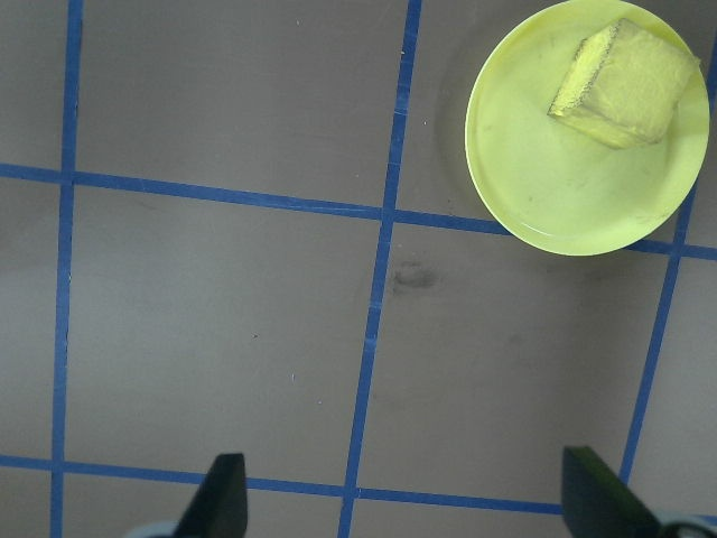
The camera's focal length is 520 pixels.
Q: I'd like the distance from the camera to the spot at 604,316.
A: Roughly 42.3 cm.
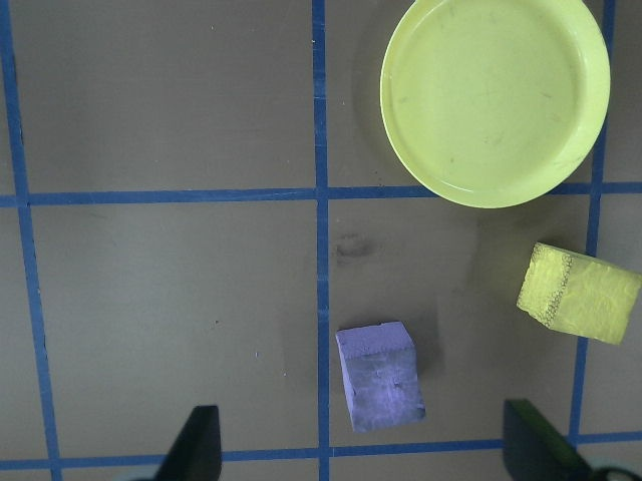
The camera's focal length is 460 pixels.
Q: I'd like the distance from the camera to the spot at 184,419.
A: Roughly 41.4 cm.
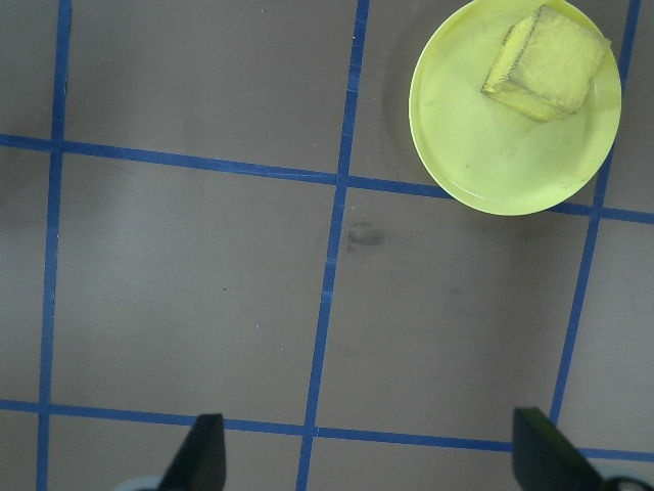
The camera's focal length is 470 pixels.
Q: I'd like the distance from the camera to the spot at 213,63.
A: Roughly 39.3 cm.
